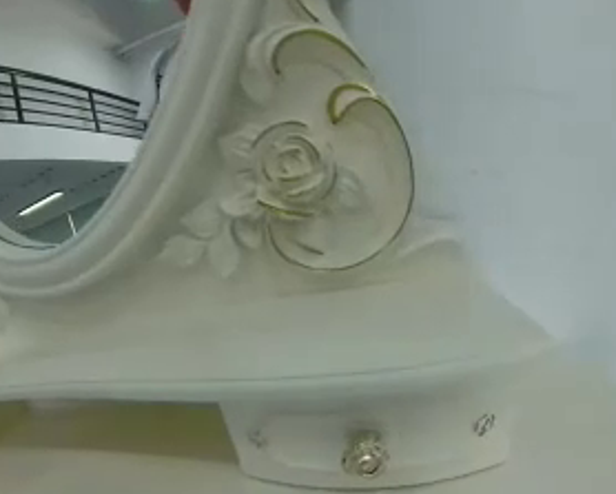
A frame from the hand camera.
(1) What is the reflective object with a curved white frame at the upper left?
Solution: A mirror
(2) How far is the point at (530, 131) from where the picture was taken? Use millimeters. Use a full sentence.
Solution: From the viewpoint of this photo, the point at (530, 131) is 265 mm away.
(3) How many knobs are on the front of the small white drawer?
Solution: One
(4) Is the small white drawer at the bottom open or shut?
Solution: Shut
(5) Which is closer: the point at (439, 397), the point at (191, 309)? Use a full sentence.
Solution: Of the point at (439, 397) and the point at (191, 309), nearest the camera position is the point at (439, 397).
